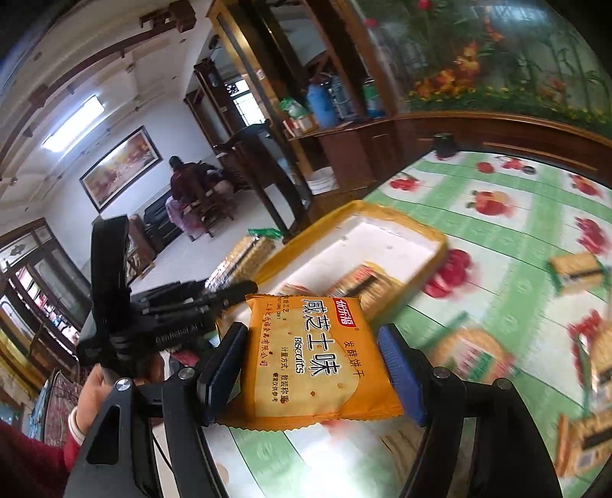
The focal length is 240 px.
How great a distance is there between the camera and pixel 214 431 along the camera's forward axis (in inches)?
8.46

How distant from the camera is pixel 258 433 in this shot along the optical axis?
0.201 meters

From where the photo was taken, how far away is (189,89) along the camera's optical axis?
3.188 m

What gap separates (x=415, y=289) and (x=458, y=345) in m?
0.086

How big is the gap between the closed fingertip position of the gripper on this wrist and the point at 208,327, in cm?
8.6

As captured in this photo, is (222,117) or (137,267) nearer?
(222,117)

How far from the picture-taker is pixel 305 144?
1982mm

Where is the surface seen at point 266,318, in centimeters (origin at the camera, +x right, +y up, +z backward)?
(-2.4, -2.9, -12.0)

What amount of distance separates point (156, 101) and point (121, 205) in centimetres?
233.3

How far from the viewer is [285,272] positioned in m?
0.375

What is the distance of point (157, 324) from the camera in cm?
13.5

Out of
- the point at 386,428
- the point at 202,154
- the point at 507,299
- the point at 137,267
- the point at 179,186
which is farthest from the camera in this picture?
the point at 202,154

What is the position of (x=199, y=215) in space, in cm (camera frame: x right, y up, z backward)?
(-156.4, 66.8, -295.6)

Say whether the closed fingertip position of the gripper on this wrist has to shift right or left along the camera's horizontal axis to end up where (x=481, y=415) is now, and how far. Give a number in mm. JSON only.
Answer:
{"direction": "right", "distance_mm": 58}

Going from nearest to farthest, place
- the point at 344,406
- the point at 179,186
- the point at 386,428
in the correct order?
the point at 344,406 < the point at 386,428 < the point at 179,186

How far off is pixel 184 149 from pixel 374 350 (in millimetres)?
5364

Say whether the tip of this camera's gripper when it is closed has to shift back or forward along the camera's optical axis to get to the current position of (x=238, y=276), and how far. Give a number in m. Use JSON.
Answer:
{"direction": "forward", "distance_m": 0.094}

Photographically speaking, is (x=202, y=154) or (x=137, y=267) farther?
(x=202, y=154)

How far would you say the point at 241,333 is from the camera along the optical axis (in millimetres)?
102

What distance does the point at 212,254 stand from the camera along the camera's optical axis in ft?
8.553

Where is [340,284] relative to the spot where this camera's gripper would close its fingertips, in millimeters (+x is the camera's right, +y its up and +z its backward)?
(35, 10, -168)

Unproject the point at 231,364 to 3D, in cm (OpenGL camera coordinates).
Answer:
(-3.2, -4.0, -8.4)

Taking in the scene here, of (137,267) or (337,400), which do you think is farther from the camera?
(137,267)

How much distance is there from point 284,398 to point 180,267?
3.215 meters

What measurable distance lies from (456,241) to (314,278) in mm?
219

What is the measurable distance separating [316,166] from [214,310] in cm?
218.0

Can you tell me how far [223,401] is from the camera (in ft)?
0.231
